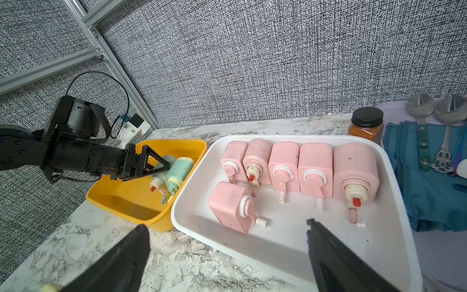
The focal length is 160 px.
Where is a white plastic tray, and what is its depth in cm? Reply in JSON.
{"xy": [273, 247], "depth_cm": 28.3}
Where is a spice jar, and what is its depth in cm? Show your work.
Position in the image: (367, 125)
Endpoints: (364, 137), (372, 107)
Size in the image = sqrt((372 - 364)^2 + (137 - 107)^2) = 31 px
Physical size: about 5.4 cm
Depth = focal length * physical size / size in the image = 160 * 5.4 / 31 = 27.9 cm
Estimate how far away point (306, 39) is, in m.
0.444
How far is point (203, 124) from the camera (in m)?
0.793
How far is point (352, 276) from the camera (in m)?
0.063
